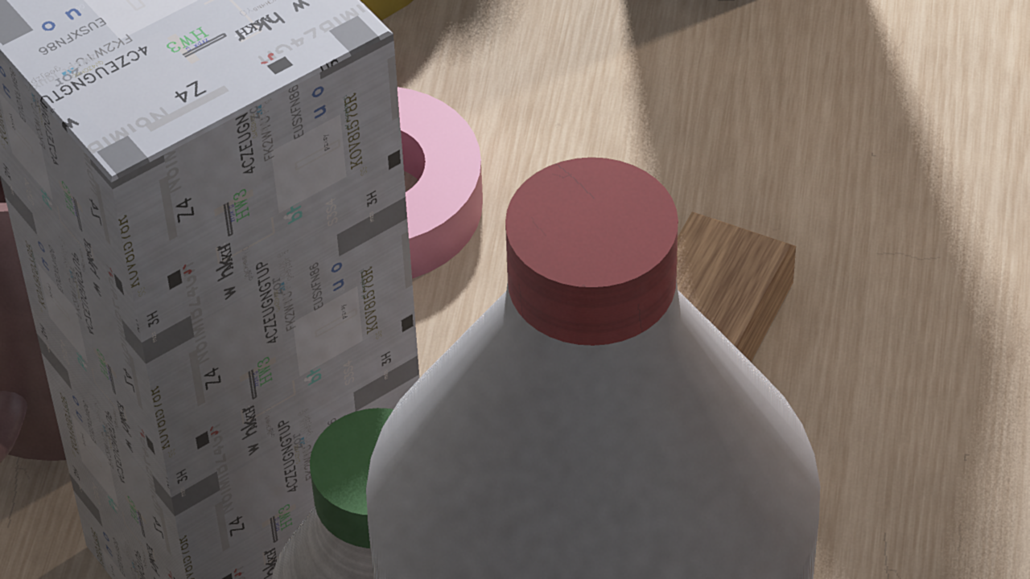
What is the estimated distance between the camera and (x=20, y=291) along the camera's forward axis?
81.1 centimetres

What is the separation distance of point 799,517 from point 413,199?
36.5 cm

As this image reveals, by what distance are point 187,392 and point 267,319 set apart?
0.086 ft

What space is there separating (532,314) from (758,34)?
0.476 metres

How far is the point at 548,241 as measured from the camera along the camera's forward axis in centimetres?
51.0

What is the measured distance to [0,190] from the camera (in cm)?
90.3

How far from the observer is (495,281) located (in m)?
0.911

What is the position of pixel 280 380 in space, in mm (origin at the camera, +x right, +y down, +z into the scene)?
(-58, 23, 737)

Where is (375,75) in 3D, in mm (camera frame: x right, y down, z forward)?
(-32, -49, 683)

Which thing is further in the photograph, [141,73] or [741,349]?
[741,349]

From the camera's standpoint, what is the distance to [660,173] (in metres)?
0.938

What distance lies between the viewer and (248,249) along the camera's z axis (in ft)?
2.281

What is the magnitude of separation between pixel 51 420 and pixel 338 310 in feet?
0.511

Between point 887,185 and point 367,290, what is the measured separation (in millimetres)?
253

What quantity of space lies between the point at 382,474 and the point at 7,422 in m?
0.299

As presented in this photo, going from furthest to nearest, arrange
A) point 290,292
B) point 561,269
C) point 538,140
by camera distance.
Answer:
point 538,140 → point 290,292 → point 561,269

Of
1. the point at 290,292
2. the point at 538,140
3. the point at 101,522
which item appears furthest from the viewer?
the point at 538,140

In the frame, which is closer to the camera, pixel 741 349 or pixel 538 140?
pixel 741 349

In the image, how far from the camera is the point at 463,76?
968 millimetres

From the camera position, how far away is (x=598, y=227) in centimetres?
51.2

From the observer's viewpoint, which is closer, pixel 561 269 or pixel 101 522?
pixel 561 269

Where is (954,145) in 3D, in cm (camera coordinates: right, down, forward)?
(14.0, -4.6, 94.3)

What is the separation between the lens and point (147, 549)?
31.05 inches
